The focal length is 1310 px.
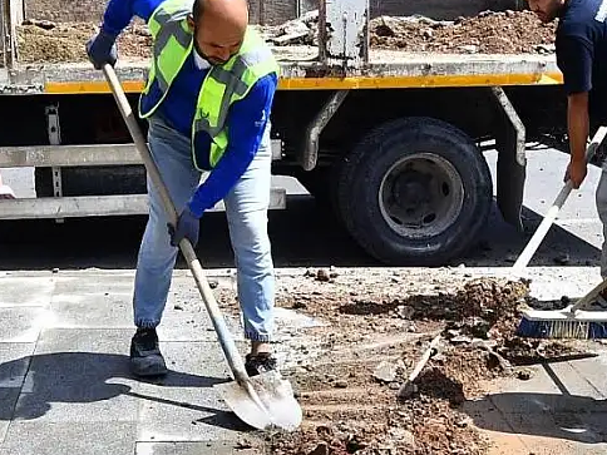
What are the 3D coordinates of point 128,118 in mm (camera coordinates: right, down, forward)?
(-703, -439, 5263)

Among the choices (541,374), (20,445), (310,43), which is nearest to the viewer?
(20,445)

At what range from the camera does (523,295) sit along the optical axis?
667 cm

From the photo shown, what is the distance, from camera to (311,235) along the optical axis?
8.65 metres

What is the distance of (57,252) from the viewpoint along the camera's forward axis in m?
8.08

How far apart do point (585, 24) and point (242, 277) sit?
2068 millimetres

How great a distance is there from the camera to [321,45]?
287 inches

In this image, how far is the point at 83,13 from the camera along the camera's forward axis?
27.8ft

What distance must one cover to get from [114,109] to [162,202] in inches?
99.8

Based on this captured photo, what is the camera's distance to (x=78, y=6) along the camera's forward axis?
8.48 meters

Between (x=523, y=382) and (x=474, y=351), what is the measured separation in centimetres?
34

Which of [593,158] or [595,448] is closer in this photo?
[595,448]

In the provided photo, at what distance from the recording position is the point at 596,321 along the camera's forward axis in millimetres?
5679

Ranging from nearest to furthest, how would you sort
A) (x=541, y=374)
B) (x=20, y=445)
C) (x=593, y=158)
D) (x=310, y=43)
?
(x=20, y=445) < (x=541, y=374) < (x=593, y=158) < (x=310, y=43)

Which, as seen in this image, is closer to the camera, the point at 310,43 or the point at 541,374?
the point at 541,374

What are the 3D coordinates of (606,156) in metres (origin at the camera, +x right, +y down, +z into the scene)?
(1.49, -0.35, 6.51)

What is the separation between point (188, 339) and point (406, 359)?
1.02 metres

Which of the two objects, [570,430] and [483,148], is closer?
[570,430]

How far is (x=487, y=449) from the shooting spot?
4.70 meters

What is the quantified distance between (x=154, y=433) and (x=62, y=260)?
3250 mm

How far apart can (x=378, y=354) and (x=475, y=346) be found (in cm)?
44

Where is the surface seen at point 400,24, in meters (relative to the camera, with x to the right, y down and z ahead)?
(0.62, -1.31, 8.45)

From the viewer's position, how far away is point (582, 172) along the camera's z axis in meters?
6.31
